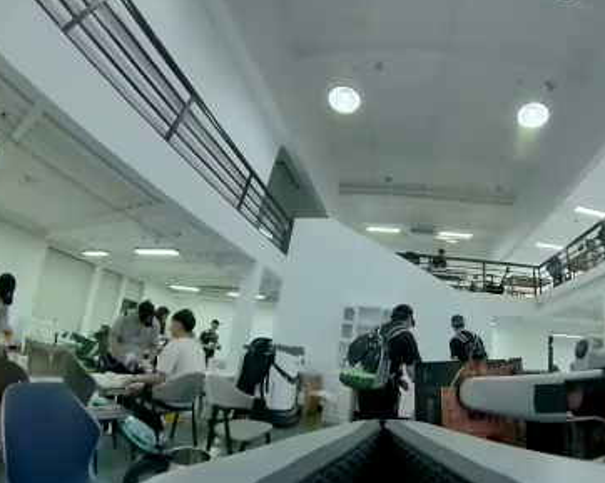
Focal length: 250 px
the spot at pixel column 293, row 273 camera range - 5.60 m
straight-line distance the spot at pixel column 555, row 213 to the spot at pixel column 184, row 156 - 9.28 m
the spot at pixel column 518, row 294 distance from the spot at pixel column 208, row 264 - 8.46 m
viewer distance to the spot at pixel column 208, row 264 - 6.33 m
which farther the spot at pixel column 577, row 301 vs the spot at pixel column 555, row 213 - The spot at pixel column 555, row 213
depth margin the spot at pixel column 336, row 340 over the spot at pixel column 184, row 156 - 1.03 m
